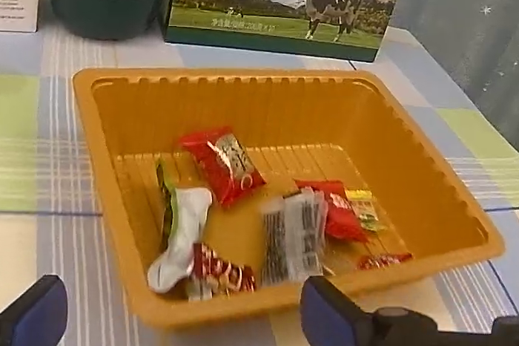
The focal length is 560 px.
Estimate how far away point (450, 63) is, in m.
0.93
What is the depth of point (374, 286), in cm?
30.4
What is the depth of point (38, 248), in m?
0.35
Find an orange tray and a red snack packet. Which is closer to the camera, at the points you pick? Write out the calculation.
Orange tray: pixel (338, 125), depth: about 48.5 cm
Red snack packet: pixel (219, 152), depth: about 40.4 cm
Compare the depths: 40.4 < 48.5
Closer to the camera: red snack packet
